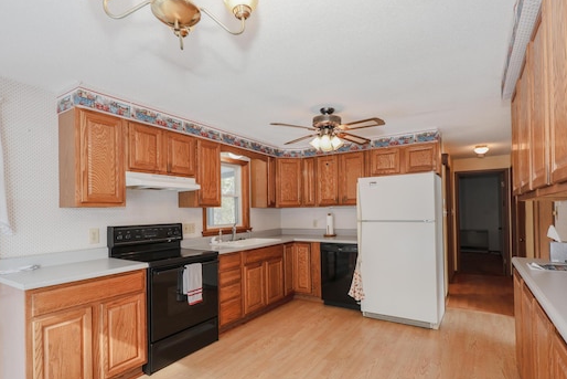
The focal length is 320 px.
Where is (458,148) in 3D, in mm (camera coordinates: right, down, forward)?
(2660, -610, 4761)

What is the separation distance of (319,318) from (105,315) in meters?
2.20

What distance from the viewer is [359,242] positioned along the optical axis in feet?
11.8

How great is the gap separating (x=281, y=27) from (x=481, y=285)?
4973 mm

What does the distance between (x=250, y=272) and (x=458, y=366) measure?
2138 millimetres

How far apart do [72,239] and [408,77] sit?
9.45 ft

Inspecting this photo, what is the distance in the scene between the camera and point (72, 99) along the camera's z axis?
2435mm

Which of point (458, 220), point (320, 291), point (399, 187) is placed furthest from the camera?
point (458, 220)

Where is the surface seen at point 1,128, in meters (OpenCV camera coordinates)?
(-1.95, -0.41, 2.26)

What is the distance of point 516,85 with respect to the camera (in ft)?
6.92

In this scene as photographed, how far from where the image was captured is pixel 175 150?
3123 mm

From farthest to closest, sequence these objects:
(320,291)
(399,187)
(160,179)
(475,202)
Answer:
(475,202) → (320,291) → (399,187) → (160,179)

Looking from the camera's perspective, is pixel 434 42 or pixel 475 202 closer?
pixel 434 42

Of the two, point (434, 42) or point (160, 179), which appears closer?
point (434, 42)

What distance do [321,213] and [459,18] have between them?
3432mm

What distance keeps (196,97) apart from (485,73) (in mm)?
2207

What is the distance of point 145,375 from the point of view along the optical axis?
2405mm

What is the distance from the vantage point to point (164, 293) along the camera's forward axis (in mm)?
2550

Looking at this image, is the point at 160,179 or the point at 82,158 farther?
the point at 160,179

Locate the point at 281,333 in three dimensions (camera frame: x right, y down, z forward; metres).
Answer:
(-0.01, 1.46, 3.14)

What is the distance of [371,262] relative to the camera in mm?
3491

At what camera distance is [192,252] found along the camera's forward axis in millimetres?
3045

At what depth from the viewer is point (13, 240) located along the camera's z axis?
226 centimetres
